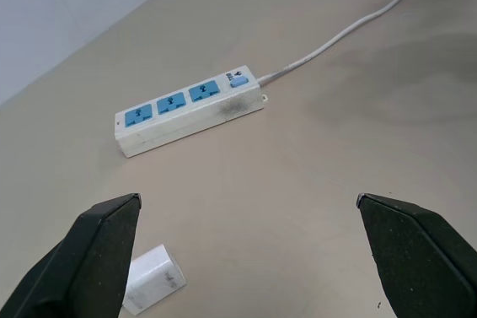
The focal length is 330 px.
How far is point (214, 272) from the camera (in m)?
0.267
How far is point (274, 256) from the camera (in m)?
0.263
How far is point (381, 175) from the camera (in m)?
0.287
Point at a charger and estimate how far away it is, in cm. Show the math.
Position in the image: (152, 281)
Endpoints: (134, 259), (160, 300)
Size in pixels = √((160 − 134)² + (300 − 259)²) = 49 px
True size ≈ 3.9 cm
Distance from the camera = focal length × true size ÷ size in pixels = 330 × 3.9 ÷ 49 = 26.3 cm
